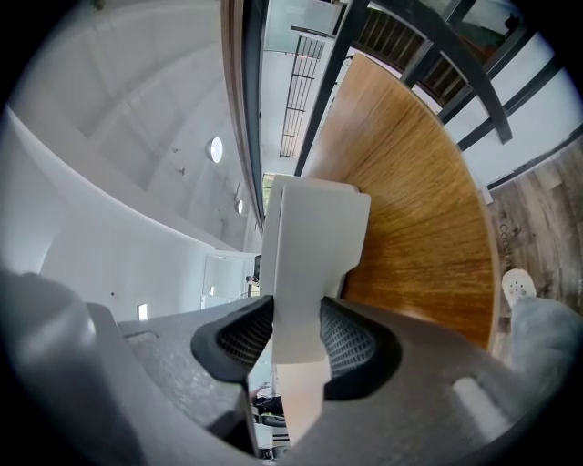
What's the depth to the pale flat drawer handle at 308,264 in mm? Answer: 97 millimeters.
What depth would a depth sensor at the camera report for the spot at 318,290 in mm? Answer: 98 millimeters.
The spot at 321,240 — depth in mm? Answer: 96 millimeters.
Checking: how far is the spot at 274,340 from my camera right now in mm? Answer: 102 millimeters.
